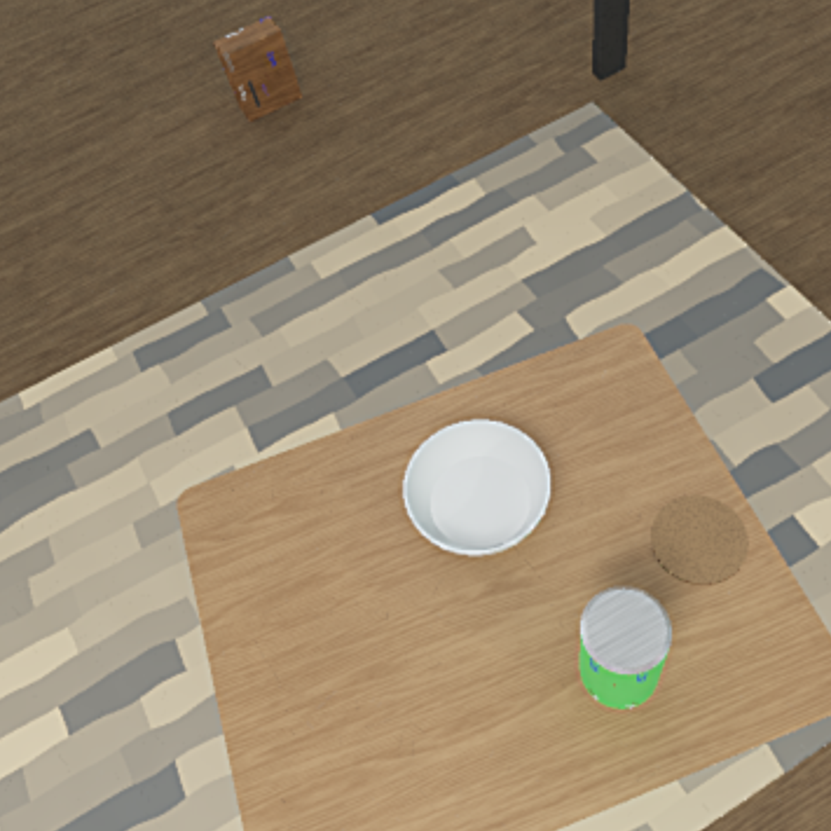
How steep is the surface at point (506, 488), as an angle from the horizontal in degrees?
0
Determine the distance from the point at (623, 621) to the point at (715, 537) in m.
0.189
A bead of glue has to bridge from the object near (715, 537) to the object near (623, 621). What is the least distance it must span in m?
0.066
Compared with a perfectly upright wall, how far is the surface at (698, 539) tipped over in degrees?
90
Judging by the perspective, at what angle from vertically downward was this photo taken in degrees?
32
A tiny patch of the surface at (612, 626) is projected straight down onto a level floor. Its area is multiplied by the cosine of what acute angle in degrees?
0
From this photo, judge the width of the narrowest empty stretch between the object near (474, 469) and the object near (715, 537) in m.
0.099
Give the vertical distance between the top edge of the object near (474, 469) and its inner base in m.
0.037
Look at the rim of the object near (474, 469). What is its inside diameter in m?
0.132
